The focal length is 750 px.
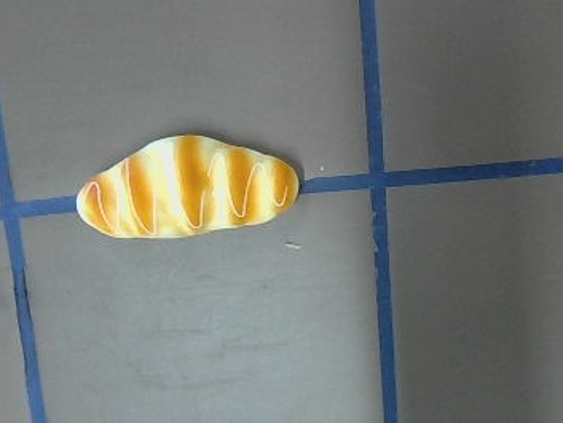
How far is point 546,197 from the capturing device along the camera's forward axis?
46.9 cm

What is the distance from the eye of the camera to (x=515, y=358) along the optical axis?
483 mm

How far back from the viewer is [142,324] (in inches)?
19.78

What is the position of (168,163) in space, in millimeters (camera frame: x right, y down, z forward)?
(-68, -28, 463)

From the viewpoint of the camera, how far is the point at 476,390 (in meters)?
0.49

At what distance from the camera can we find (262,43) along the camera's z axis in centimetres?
47.4

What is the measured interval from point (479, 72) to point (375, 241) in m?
0.12

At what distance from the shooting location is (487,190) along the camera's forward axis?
0.47m

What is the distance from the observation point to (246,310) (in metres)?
0.49

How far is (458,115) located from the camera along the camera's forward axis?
468 mm

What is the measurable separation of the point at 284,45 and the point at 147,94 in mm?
91

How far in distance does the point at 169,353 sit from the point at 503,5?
0.31 metres

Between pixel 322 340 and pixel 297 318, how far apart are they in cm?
2.3

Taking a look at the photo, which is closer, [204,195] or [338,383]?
[204,195]

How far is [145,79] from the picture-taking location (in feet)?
1.58

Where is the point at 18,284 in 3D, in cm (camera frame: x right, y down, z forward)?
(-17.2, 4.9, 50.6)

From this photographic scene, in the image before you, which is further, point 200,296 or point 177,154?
point 200,296

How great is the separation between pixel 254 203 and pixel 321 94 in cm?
8.0

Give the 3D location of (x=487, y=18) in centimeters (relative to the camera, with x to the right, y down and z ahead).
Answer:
(12.7, -11.9, 46.0)

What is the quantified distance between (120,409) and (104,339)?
1.97 inches

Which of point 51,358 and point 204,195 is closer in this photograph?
point 204,195
